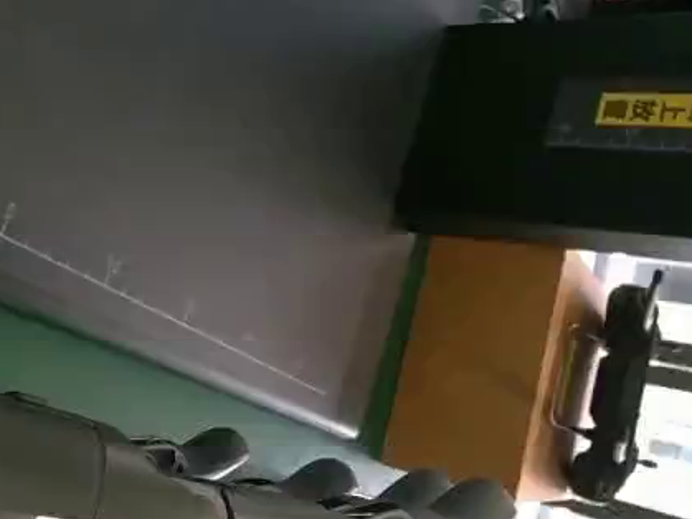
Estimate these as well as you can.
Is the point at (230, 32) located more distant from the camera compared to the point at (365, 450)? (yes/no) no
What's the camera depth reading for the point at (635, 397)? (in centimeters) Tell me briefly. It's 55.6 cm away.
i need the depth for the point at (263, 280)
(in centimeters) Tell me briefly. Around 36.4 cm.
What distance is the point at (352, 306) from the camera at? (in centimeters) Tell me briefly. That's 44.5 cm.
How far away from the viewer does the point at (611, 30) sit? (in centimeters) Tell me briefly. Close to 44.7 cm.
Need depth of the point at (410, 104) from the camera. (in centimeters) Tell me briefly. Looks like 47.3 cm.
